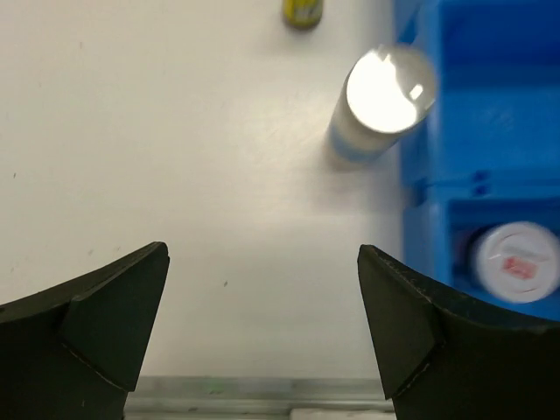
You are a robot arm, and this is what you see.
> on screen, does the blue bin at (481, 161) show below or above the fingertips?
In the picture, the blue bin at (481, 161) is above the fingertips.
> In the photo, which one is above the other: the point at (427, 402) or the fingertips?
In the photo, the fingertips are above the point at (427, 402).
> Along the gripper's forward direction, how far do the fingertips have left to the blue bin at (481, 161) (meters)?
0.188 m along the approach axis.
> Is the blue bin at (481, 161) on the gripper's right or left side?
Right, judging by the image.
